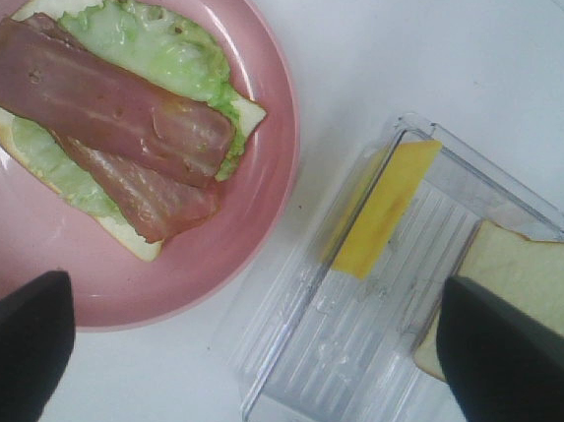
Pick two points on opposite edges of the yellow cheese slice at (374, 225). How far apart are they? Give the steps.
True span: about 7.7 cm
Edge pixels: (348, 272), (421, 142)
Span in pixels = sqrt((421 - 348)^2 + (272 - 142)^2) = 149 px
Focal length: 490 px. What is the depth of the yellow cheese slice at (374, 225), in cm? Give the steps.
Depth = focal length * true span / span in pixels = 490 * 7.7 / 149 = 25.3 cm
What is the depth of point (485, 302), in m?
0.104
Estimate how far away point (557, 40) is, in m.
0.353
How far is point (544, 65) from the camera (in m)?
0.352
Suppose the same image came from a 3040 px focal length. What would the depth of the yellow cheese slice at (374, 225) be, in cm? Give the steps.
Depth = focal length * true span / span in pixels = 3040 * 7.7 / 149 = 157.1 cm
